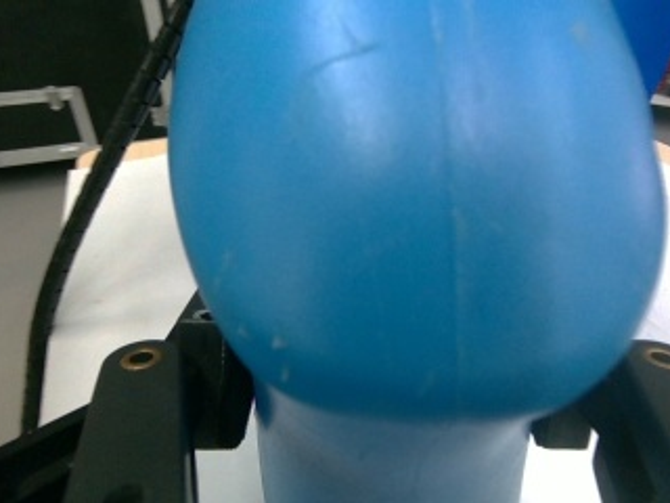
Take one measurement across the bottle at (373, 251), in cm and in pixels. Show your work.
Real size ≈ 5.8 cm
Edges: (187, 251), (660, 251)
Size in the image = 660 - 187 = 473 px
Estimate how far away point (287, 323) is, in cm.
5.1
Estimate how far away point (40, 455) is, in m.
0.066
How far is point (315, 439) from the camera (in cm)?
6.5
